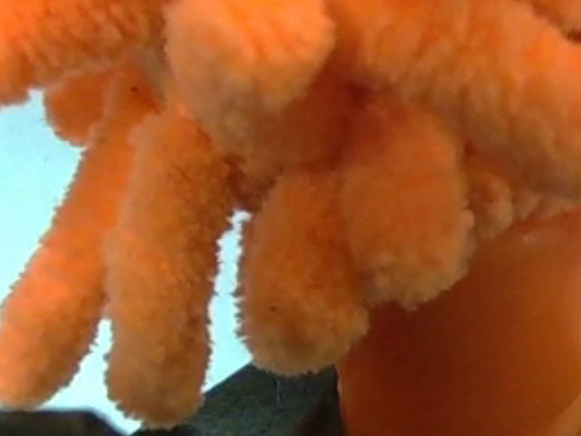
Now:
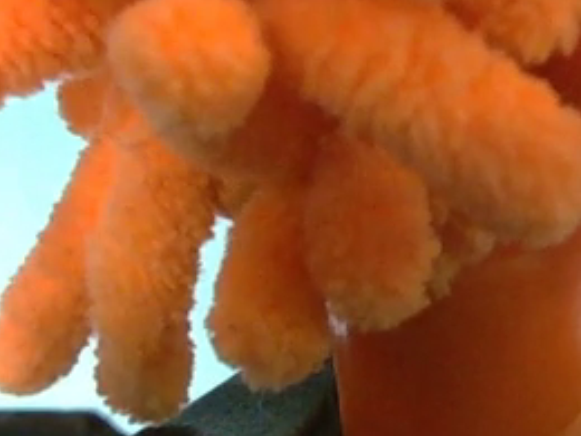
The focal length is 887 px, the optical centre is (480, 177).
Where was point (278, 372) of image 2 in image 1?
on the gripper
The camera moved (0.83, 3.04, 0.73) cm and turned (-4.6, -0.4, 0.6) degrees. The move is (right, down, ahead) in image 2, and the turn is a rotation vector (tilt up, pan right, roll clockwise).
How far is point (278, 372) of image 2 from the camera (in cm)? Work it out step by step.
Same point in image 1: it moves with the camera, so can't triangulate
Depth ≈ 6.3 cm
